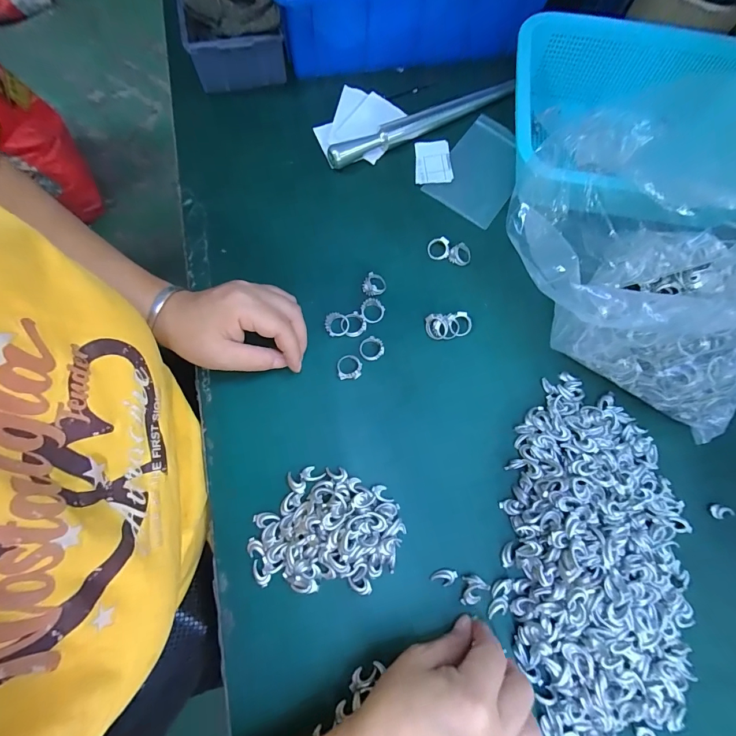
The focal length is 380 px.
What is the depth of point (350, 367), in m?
0.337
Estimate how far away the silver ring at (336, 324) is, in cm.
34.9
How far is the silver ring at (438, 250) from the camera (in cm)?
37.3
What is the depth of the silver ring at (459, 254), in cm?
37.4
